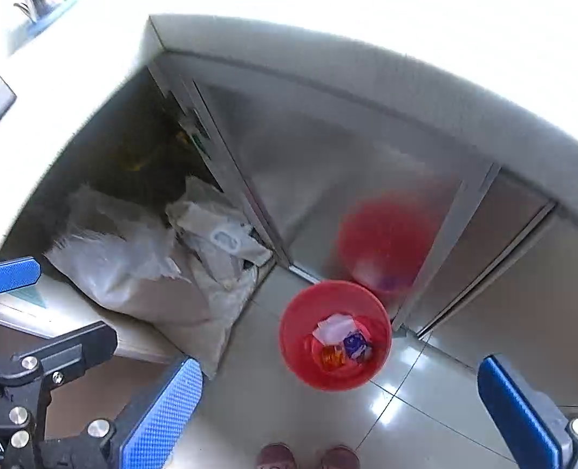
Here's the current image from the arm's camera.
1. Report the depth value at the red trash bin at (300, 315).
The camera is 0.69m from the red trash bin at (300, 315).
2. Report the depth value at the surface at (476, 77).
The camera is 0.12m from the surface at (476, 77).
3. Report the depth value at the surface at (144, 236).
The camera is 0.54m from the surface at (144, 236).
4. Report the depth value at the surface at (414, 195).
The camera is 0.25m from the surface at (414, 195).
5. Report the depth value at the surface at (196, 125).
The camera is 0.41m from the surface at (196, 125).
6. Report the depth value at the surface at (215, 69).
The camera is 0.25m from the surface at (215, 69).
